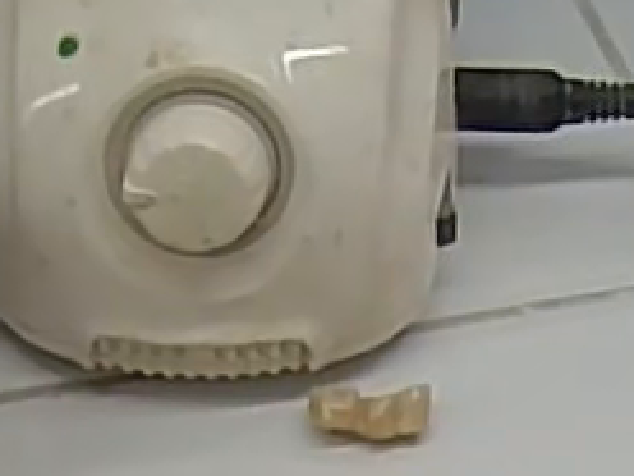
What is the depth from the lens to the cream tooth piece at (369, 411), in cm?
33.2
